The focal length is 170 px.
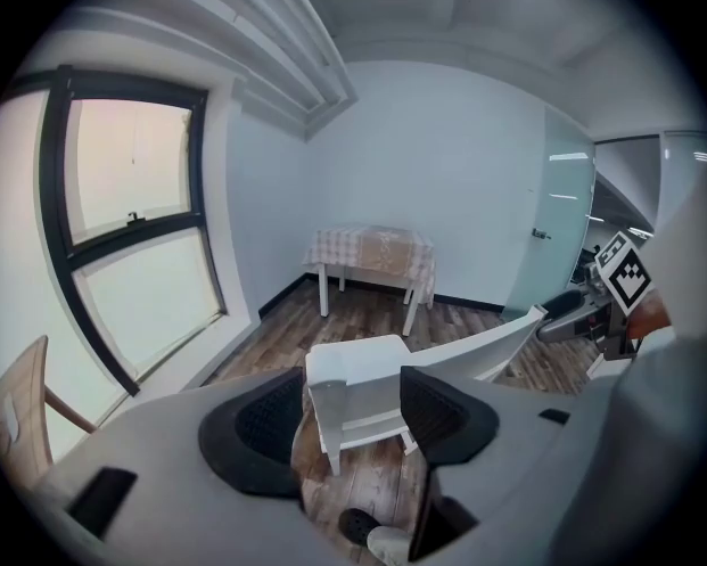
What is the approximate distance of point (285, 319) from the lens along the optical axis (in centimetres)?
142.1

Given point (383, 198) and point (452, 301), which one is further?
point (452, 301)

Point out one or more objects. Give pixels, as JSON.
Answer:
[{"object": "glass door", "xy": [558, 221]}]

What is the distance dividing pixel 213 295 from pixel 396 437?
1.591 m

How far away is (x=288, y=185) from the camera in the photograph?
1410 mm

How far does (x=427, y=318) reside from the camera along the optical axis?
61.75 inches

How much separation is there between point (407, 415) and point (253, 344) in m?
1.356

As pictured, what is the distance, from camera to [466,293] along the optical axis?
1.718 m

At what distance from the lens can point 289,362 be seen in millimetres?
1037

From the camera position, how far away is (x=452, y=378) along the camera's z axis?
6.8 cm

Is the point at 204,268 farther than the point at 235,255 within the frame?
Yes

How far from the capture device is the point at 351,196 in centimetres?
161.4

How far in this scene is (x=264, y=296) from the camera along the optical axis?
140.4cm

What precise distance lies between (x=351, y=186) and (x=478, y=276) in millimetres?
1628

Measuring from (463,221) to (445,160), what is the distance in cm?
60.5

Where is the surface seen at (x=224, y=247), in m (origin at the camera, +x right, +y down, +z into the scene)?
(-0.846, -0.233, 0.972)

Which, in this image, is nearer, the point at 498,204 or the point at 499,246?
the point at 498,204

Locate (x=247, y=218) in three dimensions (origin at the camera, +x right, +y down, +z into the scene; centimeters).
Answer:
(-73.7, -45.3, 105.2)
